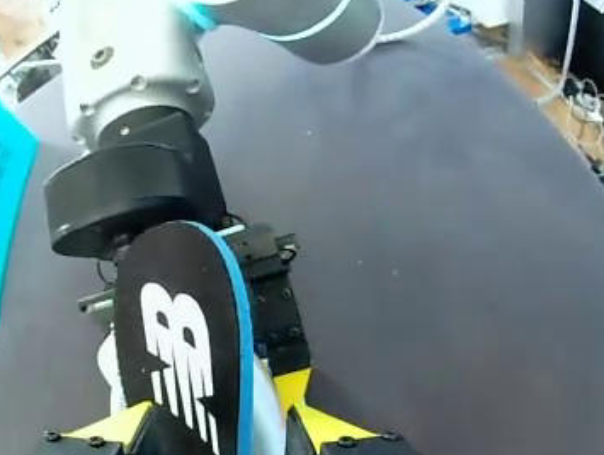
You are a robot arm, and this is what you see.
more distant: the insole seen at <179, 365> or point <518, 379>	Point <518, 379>.
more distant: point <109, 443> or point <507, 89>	Point <507, 89>.
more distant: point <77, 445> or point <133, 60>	Point <133, 60>.
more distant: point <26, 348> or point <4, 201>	Point <4, 201>.
